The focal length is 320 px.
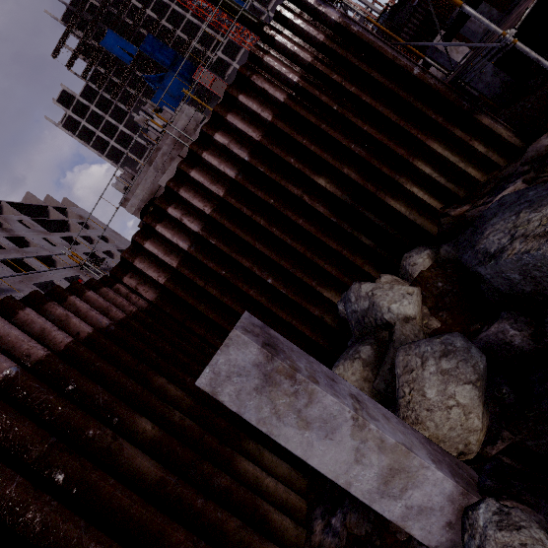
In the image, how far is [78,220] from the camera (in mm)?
52794

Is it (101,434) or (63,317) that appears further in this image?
(63,317)

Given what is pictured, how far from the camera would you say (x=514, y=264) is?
11.9ft

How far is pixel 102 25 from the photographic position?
2669 inches

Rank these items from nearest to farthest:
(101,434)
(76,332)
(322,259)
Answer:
(101,434), (76,332), (322,259)

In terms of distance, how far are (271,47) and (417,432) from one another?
7.68 m

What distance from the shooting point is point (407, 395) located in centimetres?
355

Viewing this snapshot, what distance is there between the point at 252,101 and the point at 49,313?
5.80 metres

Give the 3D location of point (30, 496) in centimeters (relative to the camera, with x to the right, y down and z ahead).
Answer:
(-225, 205, 308)

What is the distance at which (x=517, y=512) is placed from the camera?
2.41m

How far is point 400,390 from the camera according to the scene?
3.62m

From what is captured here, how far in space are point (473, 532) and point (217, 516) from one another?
115 inches

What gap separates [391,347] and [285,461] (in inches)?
121

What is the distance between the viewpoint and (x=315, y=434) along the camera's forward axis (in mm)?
2753

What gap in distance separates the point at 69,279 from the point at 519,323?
44029mm

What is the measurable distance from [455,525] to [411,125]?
6.81 m

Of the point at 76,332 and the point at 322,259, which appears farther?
the point at 322,259

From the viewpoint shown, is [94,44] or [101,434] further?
[94,44]

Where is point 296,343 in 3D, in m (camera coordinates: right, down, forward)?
(0.54, 1.63, 7.55)

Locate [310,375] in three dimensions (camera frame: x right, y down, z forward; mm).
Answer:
(333, 891, 2843)

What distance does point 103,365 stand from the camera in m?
5.04

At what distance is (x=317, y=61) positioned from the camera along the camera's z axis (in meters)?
6.62

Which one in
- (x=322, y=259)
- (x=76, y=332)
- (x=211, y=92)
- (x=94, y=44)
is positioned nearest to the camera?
(x=76, y=332)
